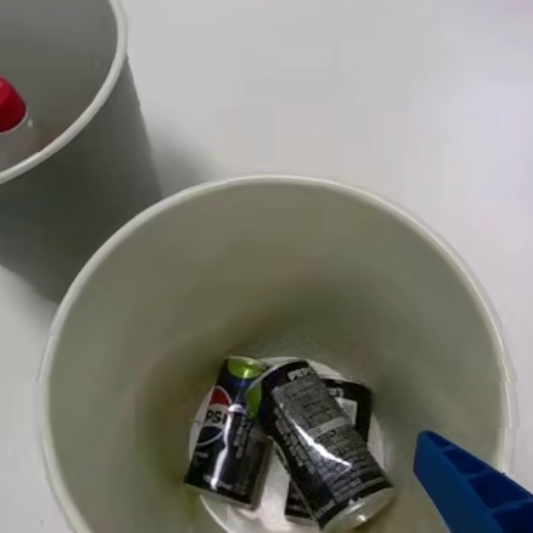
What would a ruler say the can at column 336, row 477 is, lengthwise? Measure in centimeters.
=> approximately 11.3 centimeters
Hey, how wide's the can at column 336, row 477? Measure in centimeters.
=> approximately 5.0 centimeters
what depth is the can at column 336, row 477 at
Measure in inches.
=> approximately 13.5 inches
